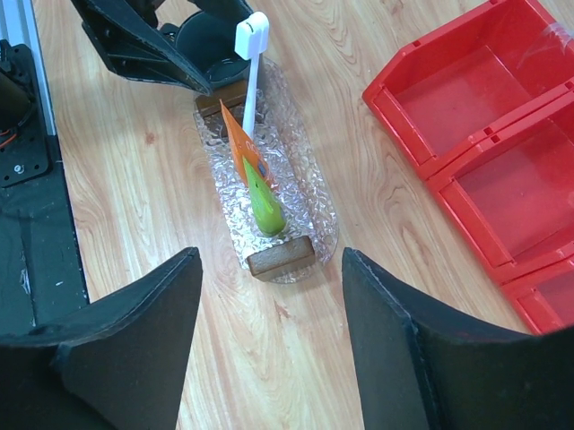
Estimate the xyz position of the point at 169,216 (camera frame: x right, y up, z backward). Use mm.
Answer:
(-136, -2, -442)

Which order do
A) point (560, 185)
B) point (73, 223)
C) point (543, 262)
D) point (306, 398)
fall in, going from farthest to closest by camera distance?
point (73, 223)
point (560, 185)
point (306, 398)
point (543, 262)

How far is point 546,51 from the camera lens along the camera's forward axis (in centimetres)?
39.2

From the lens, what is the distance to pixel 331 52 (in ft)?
1.570

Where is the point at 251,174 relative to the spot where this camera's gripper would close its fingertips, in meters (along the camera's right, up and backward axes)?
(-0.014, 0.047, -0.135)

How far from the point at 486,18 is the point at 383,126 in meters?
0.145

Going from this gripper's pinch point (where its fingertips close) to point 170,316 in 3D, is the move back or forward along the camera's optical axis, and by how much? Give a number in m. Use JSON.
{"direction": "back", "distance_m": 0.042}

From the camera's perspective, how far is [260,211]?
307mm

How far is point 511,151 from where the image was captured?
43.0cm

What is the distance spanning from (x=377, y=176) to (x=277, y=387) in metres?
0.249

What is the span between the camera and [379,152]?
1.453 feet

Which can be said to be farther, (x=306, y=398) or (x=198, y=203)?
(x=198, y=203)

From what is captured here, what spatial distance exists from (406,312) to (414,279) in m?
0.342

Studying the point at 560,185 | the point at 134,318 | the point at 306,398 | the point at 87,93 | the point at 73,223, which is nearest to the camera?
the point at 134,318

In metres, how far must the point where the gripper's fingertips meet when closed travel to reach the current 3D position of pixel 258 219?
0.168

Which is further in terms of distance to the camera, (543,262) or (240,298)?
(240,298)

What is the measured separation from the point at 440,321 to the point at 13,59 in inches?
24.56

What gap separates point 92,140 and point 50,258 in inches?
6.02

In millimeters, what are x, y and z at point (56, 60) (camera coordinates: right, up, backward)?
(-315, 211, -506)

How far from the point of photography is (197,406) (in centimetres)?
39.1

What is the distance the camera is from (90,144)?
1.547 feet

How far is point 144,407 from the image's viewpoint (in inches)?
3.36

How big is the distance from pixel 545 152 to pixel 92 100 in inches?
21.38

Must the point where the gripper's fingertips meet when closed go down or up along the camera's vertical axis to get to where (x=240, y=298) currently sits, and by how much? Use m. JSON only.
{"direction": "down", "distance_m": 0.073}

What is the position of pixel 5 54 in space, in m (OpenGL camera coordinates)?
(-0.380, 0.218, -0.499)

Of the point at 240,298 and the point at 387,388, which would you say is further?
the point at 240,298

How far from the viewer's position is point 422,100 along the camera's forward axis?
45.1 cm
